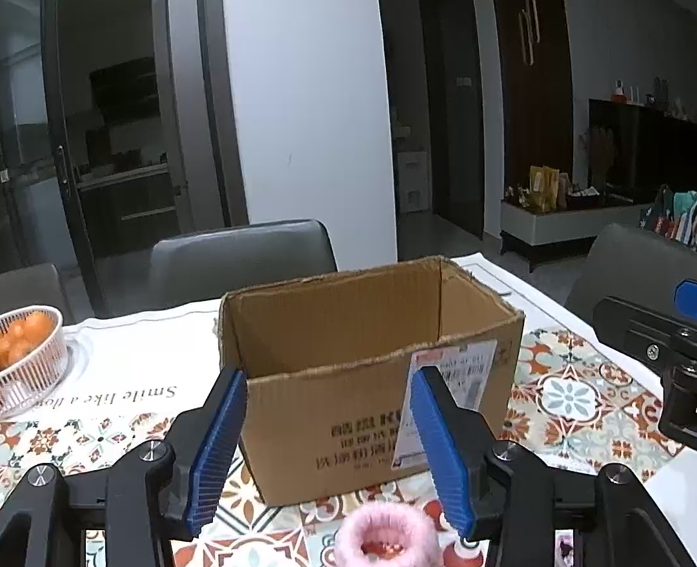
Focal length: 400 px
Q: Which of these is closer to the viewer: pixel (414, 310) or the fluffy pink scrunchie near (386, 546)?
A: the fluffy pink scrunchie near (386, 546)
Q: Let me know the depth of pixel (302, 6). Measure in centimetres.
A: approximately 118.2 centimetres
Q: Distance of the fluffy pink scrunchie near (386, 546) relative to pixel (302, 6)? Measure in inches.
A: approximately 60.3 inches
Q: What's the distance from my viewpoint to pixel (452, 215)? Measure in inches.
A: approximately 135.3 inches
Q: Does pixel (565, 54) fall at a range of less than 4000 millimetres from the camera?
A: yep
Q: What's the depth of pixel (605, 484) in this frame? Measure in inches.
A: approximately 2.6 inches
